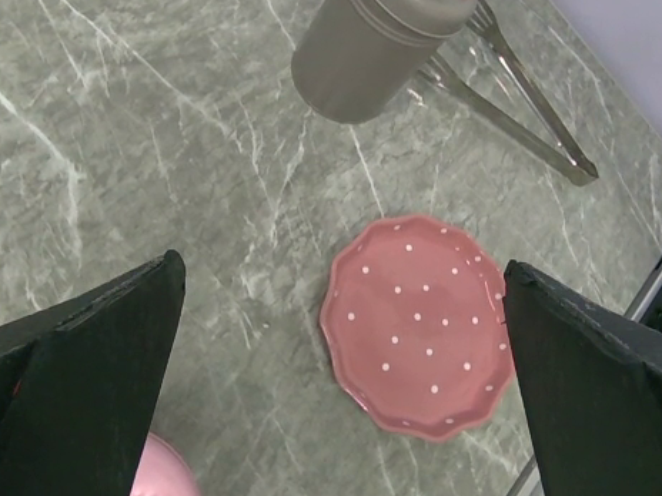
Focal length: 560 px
Prompt: How far away does the pink plate at pixel <413, 308> sit from the point where this was shot?
Response: The depth is 0.505 metres.

Prompt: Quick one: lateral offset from the jaws to the pink plate at pixel <413, 308>?
Response: 0.047 metres to the right, approximately.

